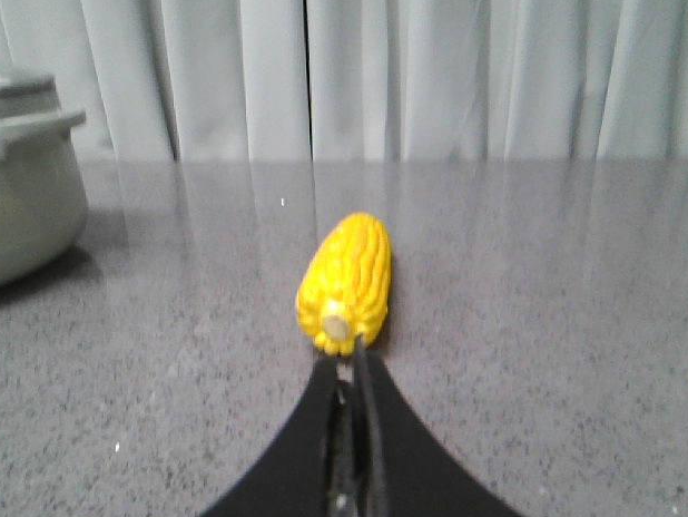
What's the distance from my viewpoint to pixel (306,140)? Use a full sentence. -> Pixel (306,140) sits 30.0 inches from the camera.
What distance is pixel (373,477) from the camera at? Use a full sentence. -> Pixel (373,477) lies at roughly 2.9 inches from the camera.
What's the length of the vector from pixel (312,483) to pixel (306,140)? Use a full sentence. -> From pixel (312,483) to pixel (306,140) it is 28.3 inches.
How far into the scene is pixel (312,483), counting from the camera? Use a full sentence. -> From the look of it, pixel (312,483) is 2.8 inches from the camera.
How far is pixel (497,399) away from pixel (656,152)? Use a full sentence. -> Pixel (497,399) and pixel (656,152) sit about 24.5 inches from each other.
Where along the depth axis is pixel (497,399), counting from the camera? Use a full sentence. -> The range from the camera to pixel (497,399) is 10.6 inches.
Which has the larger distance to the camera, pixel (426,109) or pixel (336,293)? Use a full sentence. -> In this photo, of pixel (426,109) and pixel (336,293), the more distant one is pixel (426,109).
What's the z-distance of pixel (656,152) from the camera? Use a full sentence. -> The distance from the camera to pixel (656,152) is 29.3 inches.
